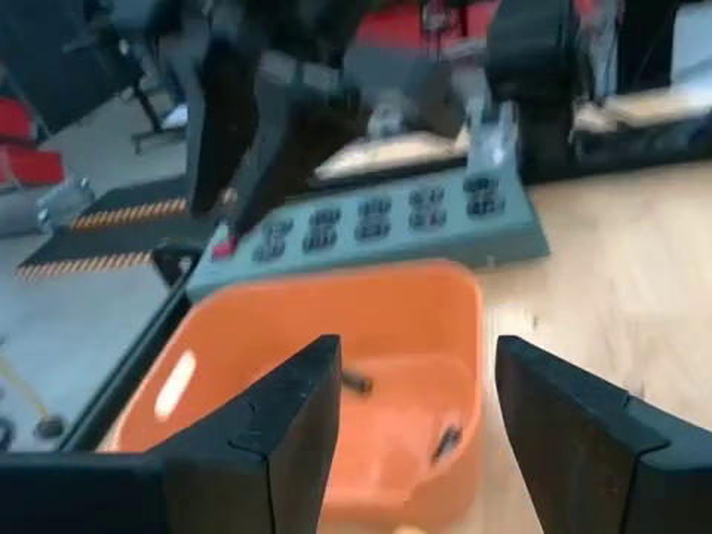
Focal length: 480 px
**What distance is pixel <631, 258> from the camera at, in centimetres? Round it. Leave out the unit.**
36

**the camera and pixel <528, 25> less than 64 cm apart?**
Yes.

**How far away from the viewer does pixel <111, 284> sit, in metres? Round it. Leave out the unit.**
2.53

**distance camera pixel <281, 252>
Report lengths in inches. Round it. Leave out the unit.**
18

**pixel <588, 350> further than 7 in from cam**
Yes.

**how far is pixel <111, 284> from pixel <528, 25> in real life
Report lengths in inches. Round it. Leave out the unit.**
101

